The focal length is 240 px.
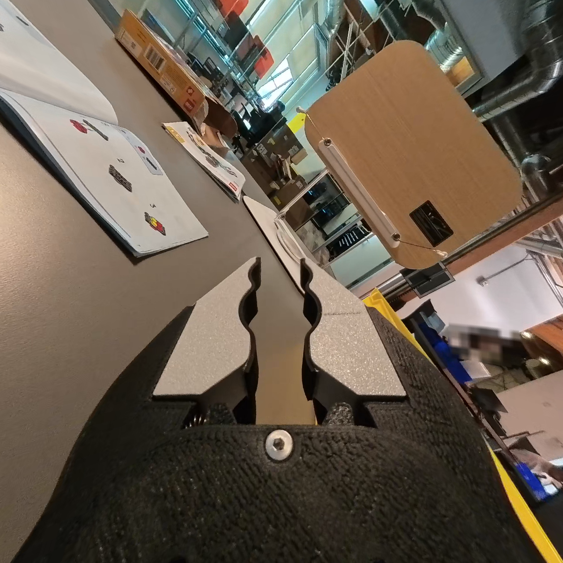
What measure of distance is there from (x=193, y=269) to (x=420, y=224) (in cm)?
37.3

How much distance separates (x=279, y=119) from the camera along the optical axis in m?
3.582

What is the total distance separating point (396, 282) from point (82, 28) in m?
4.065

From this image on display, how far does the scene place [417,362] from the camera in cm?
7.2

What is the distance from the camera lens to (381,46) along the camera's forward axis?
13.171ft

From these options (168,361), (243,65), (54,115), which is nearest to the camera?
(168,361)

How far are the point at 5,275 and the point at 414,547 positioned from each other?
0.525 ft

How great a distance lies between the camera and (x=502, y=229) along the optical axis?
7.903 feet

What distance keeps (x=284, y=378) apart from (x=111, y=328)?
5.76 inches

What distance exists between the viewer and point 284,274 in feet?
1.226

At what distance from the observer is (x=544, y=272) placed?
12.851 feet

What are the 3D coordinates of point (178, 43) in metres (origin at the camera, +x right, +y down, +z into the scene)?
(-1.226, -2.826, 2.802)

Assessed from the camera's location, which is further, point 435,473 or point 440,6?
point 440,6

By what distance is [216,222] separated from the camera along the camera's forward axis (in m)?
0.288

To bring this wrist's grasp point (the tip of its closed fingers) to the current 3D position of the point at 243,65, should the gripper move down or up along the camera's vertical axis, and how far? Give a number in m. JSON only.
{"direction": "up", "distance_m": 3.704}

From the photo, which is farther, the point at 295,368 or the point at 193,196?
the point at 193,196

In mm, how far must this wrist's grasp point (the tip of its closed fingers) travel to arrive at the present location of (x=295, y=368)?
134

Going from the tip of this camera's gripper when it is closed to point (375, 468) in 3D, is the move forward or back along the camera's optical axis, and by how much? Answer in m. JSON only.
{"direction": "back", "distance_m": 0.107}

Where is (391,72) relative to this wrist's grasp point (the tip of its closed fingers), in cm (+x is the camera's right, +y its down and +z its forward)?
(18.3, -33.2, 23.8)

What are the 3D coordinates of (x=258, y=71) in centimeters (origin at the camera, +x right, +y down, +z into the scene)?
(-41.7, -385.8, 433.1)

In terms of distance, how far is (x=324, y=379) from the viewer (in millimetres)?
69

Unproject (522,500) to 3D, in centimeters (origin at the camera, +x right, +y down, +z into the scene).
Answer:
(22.9, 20.9, 22.5)

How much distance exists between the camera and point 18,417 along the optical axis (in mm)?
82

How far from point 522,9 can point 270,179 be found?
7.894ft

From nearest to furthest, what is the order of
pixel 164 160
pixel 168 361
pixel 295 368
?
1. pixel 168 361
2. pixel 295 368
3. pixel 164 160

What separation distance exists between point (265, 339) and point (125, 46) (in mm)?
513

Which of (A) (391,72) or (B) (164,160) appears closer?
(B) (164,160)
